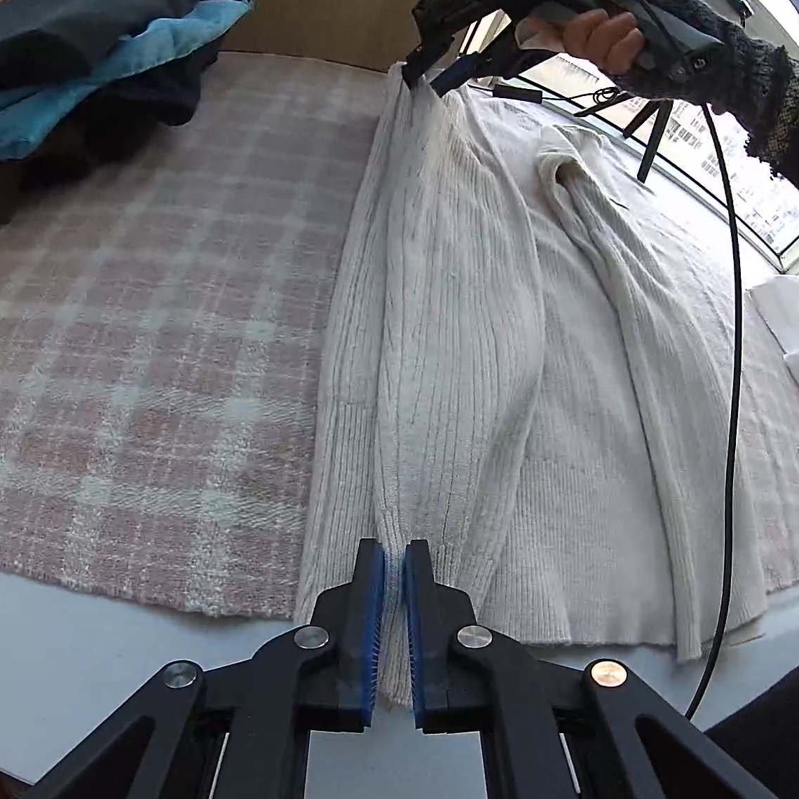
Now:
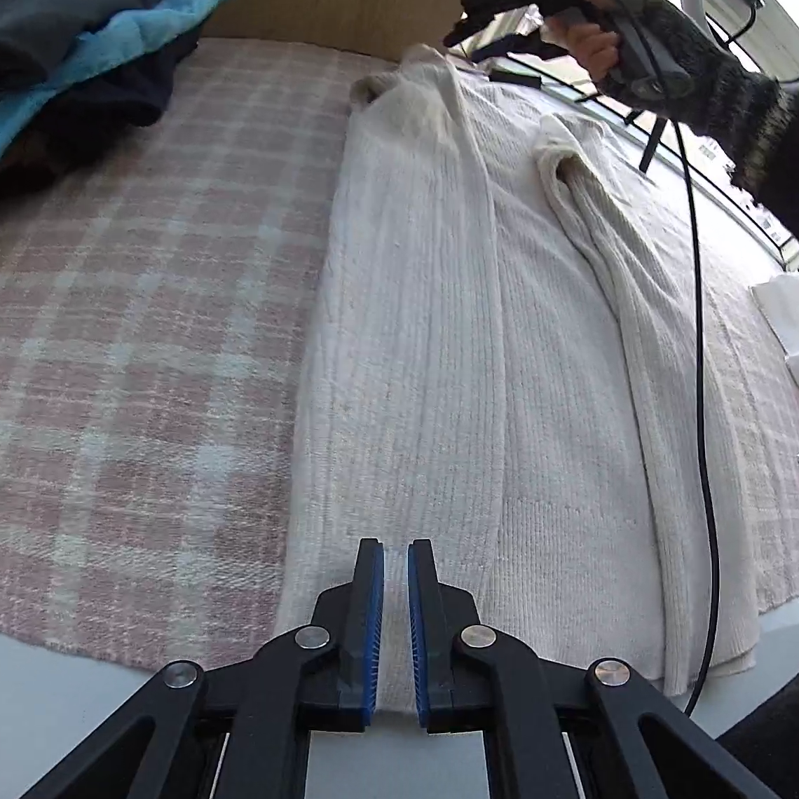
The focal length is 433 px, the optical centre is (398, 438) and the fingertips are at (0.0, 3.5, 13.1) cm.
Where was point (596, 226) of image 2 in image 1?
[594, 225]
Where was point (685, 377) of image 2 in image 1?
[682, 359]
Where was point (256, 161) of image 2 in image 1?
[280, 161]
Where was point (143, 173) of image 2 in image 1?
[173, 168]
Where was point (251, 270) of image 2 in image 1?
[278, 252]
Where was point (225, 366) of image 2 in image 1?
[253, 331]
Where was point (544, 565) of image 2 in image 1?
[552, 519]
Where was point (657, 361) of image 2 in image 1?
[654, 344]
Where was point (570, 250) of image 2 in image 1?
[570, 245]
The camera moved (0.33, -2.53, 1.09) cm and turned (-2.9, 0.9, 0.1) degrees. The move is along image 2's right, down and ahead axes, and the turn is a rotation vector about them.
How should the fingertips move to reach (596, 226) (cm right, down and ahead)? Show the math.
In image 1: (594, 225)
Lens distortion: too large to triangulate
Depth: about 25.0 cm
Right of the camera: about 13.7 cm
Down from the camera: about -14.6 cm
From the fingertips = (right, down, depth) - fingertips = (13.7, -14.6, 25.0) - (0.0, 3.5, 13.1) = (13.7, -18.1, 11.9) cm
Is that point where the fingertips would close? no
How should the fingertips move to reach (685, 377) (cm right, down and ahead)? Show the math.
In image 1: (682, 359)
Lens distortion: too large to triangulate
Depth: about 20.6 cm
Right of the camera: about 16.4 cm
Down from the camera: about -3.5 cm
From the fingertips = (right, down, depth) - fingertips = (16.4, -3.5, 20.6) - (0.0, 3.5, 13.1) = (16.4, -7.0, 7.5) cm
Is that point where the fingertips would close? no
